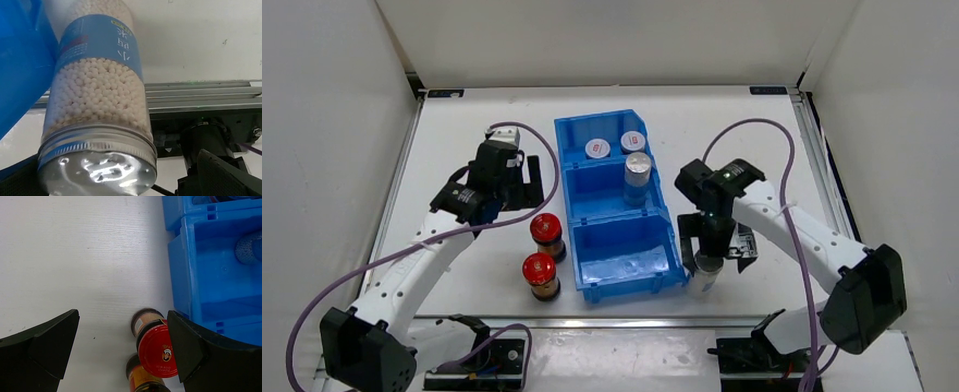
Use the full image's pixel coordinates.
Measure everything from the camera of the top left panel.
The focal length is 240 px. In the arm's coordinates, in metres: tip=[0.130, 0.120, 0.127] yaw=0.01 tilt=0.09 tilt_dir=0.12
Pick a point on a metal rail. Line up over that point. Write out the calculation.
Metal rail: pixel (233, 94)
Going straight down, the gripper lands at: (120, 49)
Offset right in the image ≈ 0.142 m
Offset up in the image ≈ -0.078 m
Image right, in the arm's axes = (cos(yaw), sin(yaw)) = (cos(0.01), sin(0.01)) = (1.000, 0.010)
Image up, in the arm's axes = (-sin(yaw), cos(yaw)) = (-0.010, 1.000)
Move = offset right · image right + offset up · image up = 0.142 · (1.000, 0.010) + (-0.078) · (-0.010, 1.000) = (0.143, -0.077) m
Target = tip + move = (0.130, 0.120) + (0.143, -0.077) = (0.273, 0.043) m
Distance to move = √(0.143² + (-0.077)²) = 0.162 m
Lined up to begin with (within 0.02 m)? 0.162 ≥ 0.02, so no
